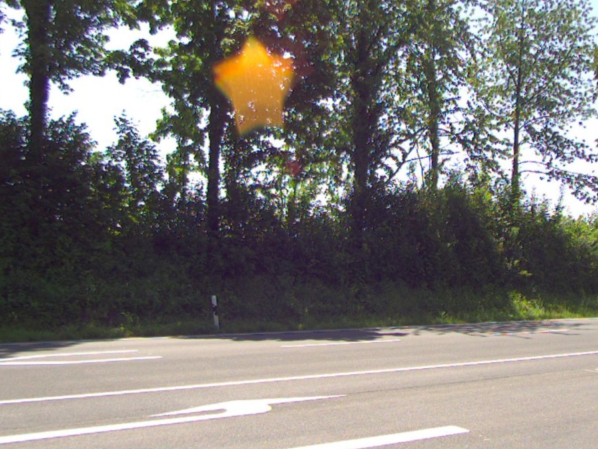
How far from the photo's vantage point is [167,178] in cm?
2223

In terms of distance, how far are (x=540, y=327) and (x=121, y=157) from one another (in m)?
13.5

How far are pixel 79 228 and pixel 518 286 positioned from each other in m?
19.4

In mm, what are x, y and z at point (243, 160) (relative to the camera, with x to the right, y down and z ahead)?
(-1946, -2128, 23081)

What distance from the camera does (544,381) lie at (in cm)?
859

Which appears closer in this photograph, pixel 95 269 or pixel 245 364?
pixel 245 364

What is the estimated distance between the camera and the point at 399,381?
8.40 m

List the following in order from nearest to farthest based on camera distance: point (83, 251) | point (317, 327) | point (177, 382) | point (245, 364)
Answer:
point (177, 382) → point (245, 364) → point (317, 327) → point (83, 251)

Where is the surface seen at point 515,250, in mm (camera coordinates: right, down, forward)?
(9790, 1160, 29638)

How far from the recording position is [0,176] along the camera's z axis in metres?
19.9

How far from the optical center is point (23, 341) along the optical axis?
12770 mm

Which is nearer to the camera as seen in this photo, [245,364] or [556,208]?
[245,364]

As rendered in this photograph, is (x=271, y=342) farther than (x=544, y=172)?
No

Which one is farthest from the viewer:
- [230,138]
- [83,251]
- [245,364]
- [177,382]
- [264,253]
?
[230,138]

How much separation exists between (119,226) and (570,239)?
24997mm

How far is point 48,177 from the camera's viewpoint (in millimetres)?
19039

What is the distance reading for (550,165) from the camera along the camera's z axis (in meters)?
32.3

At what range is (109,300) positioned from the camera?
1834cm

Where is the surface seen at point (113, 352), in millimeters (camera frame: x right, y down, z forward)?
(-3005, 1995, 10535)

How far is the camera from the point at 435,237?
26755mm

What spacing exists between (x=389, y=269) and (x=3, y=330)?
15054 millimetres

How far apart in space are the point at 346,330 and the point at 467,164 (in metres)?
14.1

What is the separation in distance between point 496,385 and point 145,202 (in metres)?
15.5
